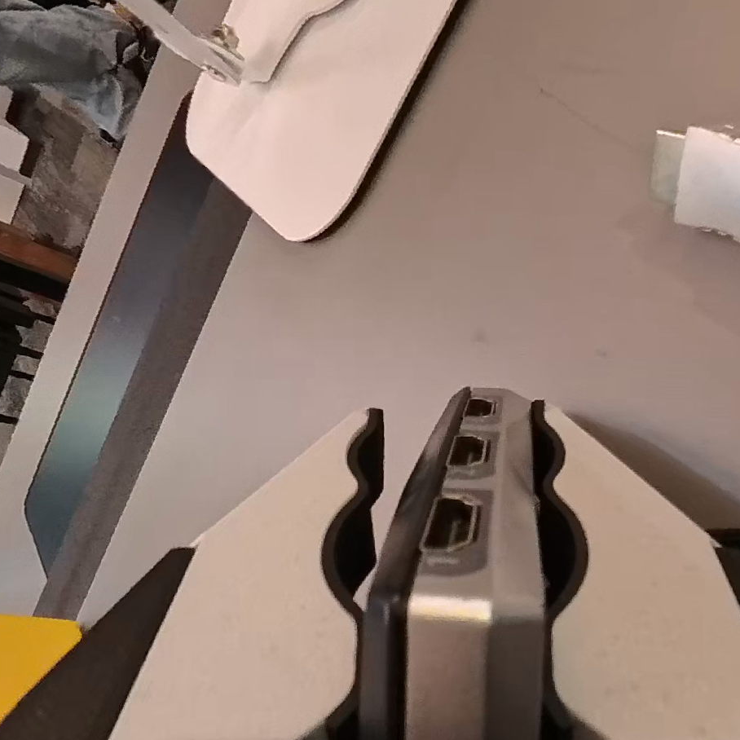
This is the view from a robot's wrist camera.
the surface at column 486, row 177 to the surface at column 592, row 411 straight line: 3 in.
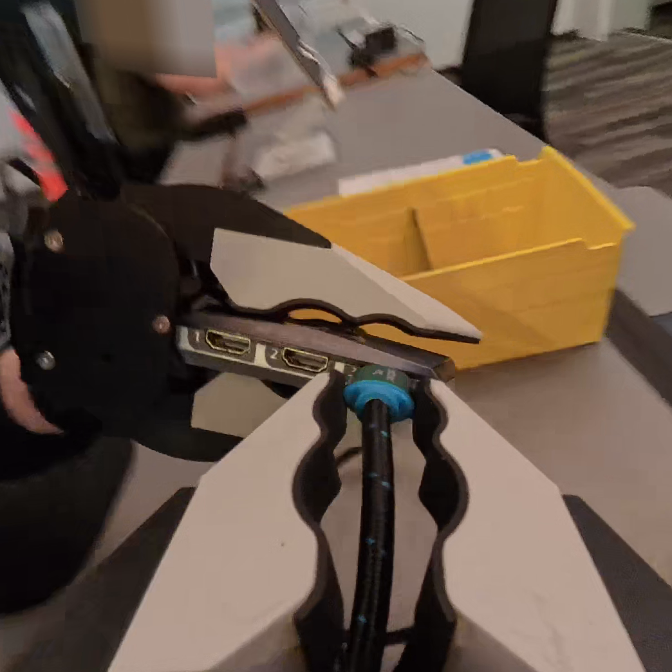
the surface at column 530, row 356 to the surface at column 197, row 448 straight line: 13 in.
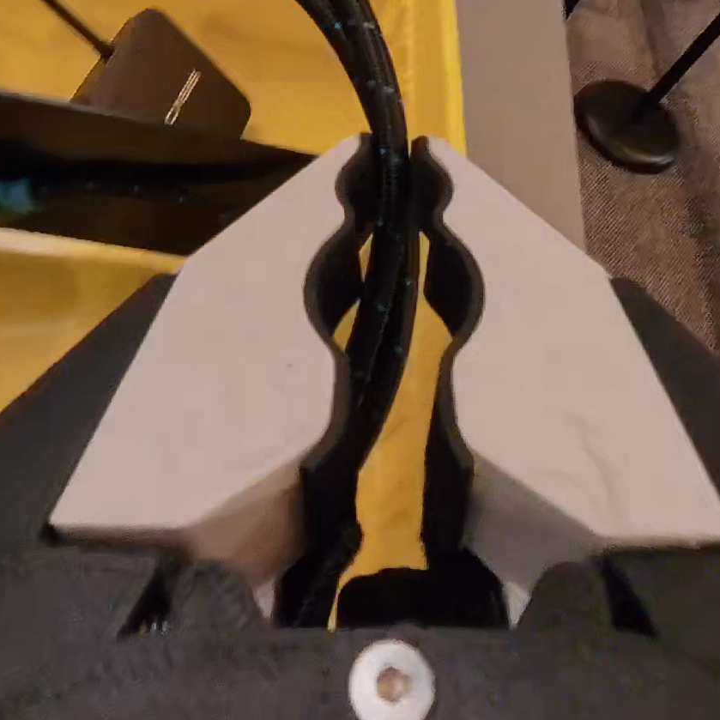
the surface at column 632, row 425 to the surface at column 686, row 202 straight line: 58 in.
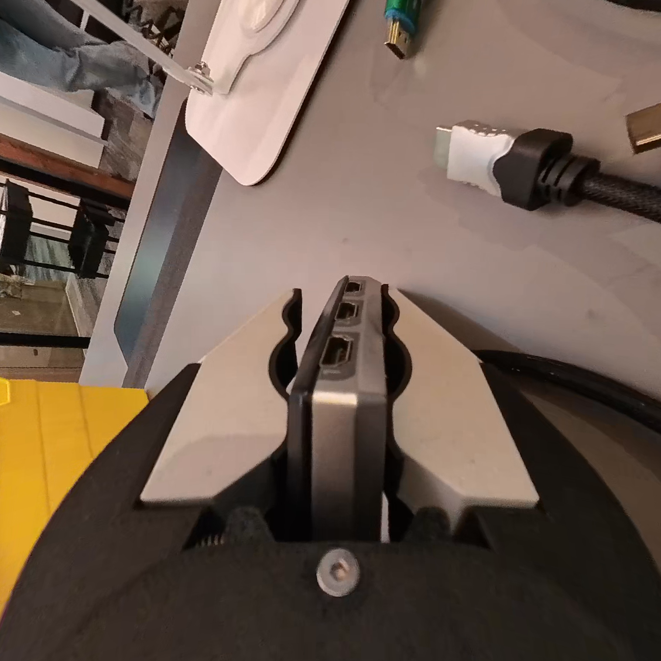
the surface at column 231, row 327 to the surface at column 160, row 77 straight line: 93 in.
